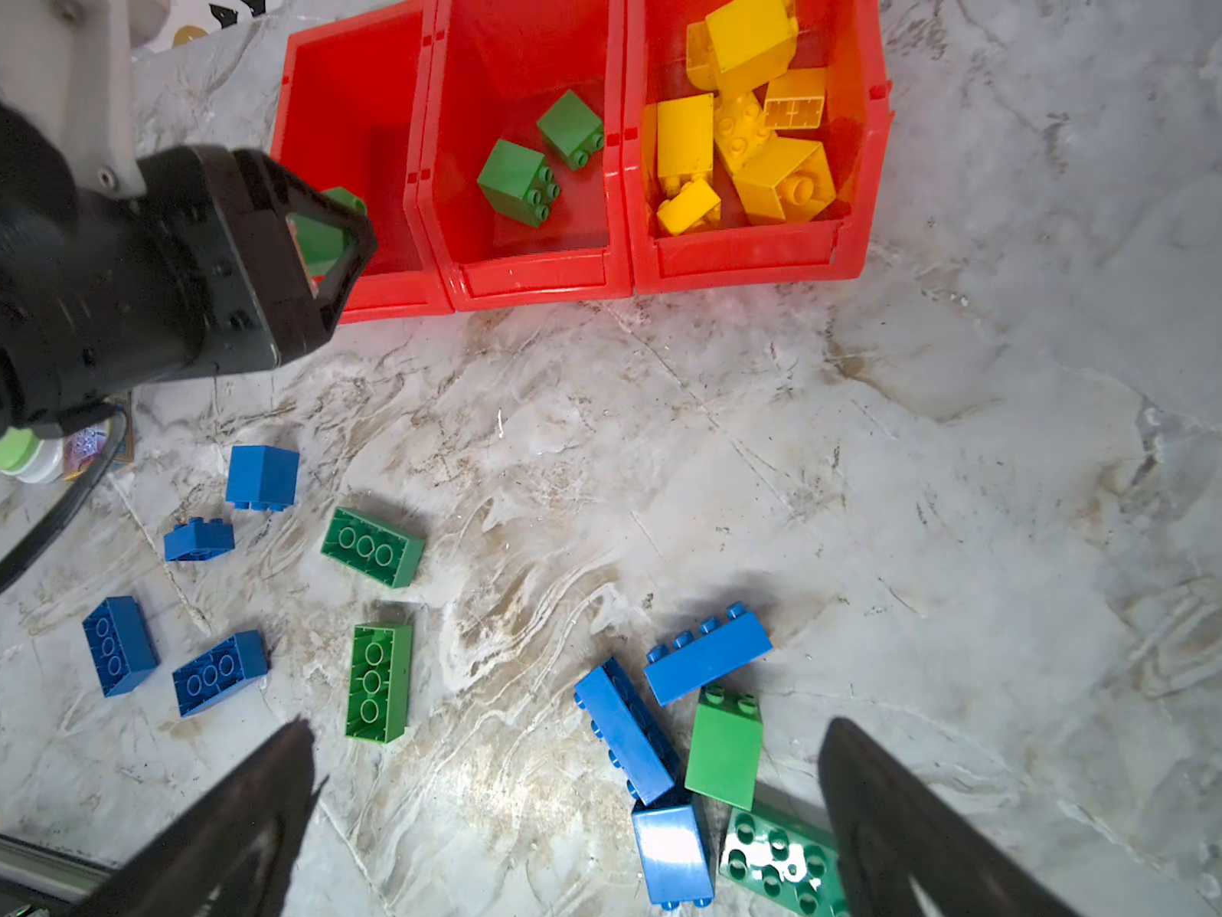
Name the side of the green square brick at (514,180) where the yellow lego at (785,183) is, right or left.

Right.

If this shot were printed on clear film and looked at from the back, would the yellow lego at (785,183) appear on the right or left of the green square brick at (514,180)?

Left.

